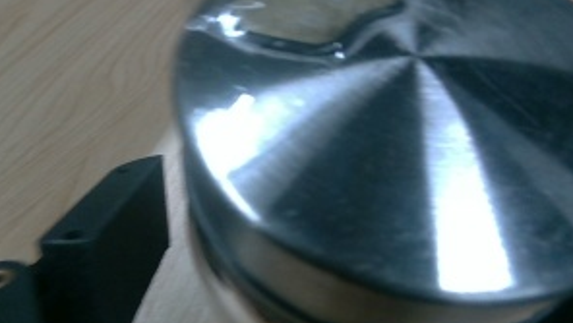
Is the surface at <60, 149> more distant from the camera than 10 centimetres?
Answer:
Yes
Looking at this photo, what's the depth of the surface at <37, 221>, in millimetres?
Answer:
Approximately 178 millimetres
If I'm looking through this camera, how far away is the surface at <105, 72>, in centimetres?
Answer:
Approximately 23.0 centimetres
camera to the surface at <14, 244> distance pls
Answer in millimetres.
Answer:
Approximately 171 millimetres
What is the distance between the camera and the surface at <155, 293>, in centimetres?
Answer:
Approximately 16.3 centimetres
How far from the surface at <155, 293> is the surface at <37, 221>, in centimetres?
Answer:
Approximately 6.3 centimetres
